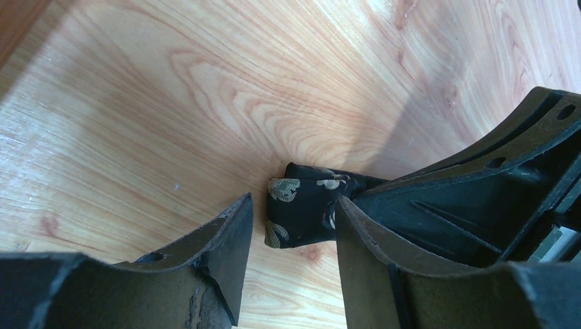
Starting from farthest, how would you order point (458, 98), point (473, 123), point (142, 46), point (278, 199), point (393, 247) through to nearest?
point (473, 123) → point (458, 98) → point (278, 199) → point (142, 46) → point (393, 247)

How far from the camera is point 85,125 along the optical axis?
10.9 centimetres

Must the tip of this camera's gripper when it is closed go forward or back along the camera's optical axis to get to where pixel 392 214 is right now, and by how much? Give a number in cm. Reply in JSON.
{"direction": "forward", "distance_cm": 2.2}

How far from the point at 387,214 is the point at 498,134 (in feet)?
0.238

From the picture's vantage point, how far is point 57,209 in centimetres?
10.9

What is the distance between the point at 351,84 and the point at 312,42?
37 millimetres

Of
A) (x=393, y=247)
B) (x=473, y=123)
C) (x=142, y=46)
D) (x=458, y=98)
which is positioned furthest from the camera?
(x=473, y=123)

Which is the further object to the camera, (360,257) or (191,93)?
(191,93)

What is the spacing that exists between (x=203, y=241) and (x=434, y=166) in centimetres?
13.9

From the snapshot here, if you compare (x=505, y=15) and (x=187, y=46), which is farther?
(x=505, y=15)

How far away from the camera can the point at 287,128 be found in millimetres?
159

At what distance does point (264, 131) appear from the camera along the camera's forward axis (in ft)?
0.497

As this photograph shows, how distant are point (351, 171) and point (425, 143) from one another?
0.082 metres

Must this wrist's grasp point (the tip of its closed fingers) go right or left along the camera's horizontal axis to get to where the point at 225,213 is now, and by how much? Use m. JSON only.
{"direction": "left", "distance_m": 0.027}

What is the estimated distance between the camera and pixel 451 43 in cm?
22.8

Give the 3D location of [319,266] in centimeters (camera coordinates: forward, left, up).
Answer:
(19.3, -1.5, -6.5)

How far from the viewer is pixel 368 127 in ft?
0.635

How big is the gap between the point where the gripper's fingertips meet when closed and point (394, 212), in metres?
0.063

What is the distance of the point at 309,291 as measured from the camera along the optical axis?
192mm

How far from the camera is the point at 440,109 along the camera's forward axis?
236 mm

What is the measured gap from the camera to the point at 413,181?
16.5cm

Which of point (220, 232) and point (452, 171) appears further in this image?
point (452, 171)

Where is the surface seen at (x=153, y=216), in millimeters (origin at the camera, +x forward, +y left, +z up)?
(128, 62, -21)

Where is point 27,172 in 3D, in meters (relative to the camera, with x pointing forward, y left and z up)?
(0.102, 0.094, -0.002)

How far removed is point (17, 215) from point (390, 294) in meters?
0.125

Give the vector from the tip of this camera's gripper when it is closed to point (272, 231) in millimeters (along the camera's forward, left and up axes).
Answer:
(2, 11, -15)

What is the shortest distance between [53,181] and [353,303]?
0.116 meters
